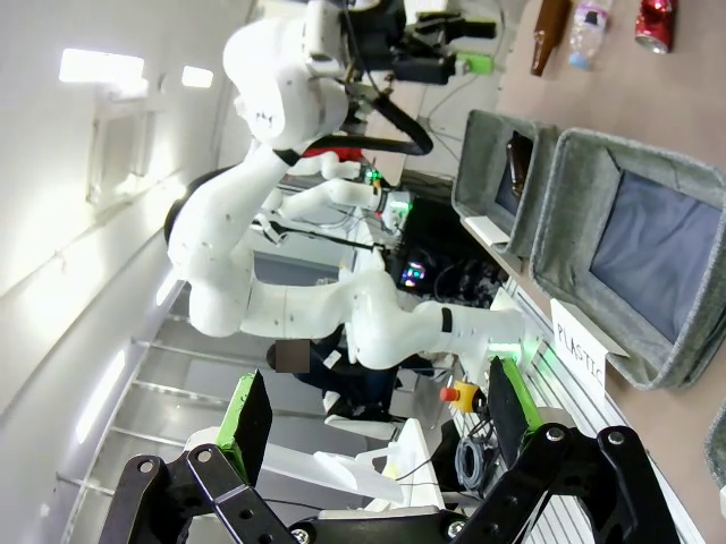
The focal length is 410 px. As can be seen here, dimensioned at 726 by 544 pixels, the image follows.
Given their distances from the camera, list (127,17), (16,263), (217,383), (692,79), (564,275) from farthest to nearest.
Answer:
(217,383) > (127,17) > (16,263) > (564,275) > (692,79)

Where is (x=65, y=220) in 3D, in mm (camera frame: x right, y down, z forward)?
(-1920, -385, 2172)

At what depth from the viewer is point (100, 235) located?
264.1cm

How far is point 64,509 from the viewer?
207.6 cm

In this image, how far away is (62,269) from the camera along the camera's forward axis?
7.250ft

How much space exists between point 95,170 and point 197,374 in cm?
224.7

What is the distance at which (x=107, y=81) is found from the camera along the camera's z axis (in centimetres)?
219.1

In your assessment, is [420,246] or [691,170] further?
[420,246]

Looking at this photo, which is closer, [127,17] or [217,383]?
[127,17]

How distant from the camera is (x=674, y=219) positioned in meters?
0.390

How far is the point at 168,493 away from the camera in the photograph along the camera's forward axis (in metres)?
0.089

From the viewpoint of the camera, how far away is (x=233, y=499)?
8.3 centimetres

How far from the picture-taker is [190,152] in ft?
13.484

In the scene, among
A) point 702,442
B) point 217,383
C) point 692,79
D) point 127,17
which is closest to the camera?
point 702,442

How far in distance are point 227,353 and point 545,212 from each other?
13.583 ft

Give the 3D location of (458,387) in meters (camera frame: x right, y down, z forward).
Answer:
(0.249, 0.277, 1.032)

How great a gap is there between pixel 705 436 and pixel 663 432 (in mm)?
61

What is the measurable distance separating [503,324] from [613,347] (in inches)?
19.61

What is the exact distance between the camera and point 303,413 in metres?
3.860

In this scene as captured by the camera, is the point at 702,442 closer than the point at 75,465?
Yes

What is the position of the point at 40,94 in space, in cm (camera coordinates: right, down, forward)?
(-175.8, -101.1, 159.4)

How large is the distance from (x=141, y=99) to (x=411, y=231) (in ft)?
8.178

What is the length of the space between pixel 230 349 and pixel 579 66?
4242mm
